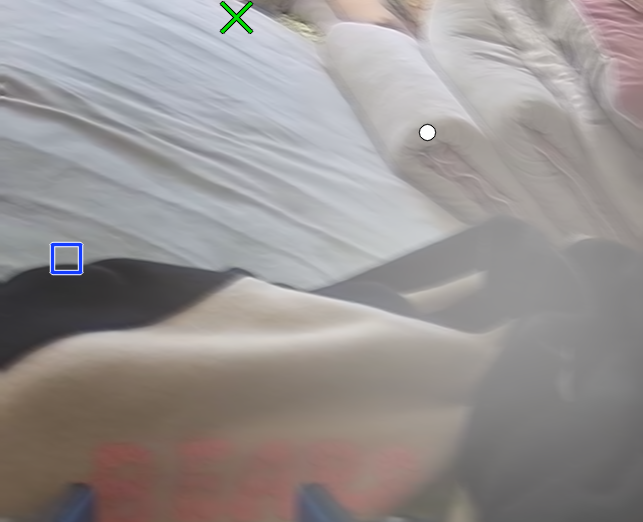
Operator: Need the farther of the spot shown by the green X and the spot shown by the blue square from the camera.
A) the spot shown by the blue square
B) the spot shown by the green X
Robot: B) the spot shown by the green X
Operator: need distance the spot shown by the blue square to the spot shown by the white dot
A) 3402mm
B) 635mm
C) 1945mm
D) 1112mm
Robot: B) 635mm
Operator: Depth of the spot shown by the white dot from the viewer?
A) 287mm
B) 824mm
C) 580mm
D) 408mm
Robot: B) 824mm
